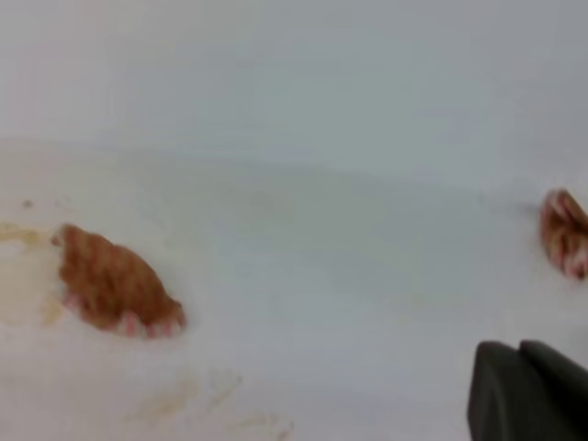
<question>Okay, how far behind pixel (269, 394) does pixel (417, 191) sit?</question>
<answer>Roughly 25 cm</answer>
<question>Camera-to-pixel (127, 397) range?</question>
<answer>Roughly 33 cm</answer>
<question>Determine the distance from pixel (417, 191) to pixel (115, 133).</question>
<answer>Roughly 33 cm</answer>
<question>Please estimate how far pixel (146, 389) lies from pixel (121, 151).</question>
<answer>Roughly 32 cm</answer>
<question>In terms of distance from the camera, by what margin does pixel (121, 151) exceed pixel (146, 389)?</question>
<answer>Roughly 25 cm</answer>
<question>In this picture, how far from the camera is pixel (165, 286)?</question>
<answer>Roughly 42 cm</answer>
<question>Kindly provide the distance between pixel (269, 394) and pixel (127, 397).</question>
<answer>Roughly 9 cm</answer>
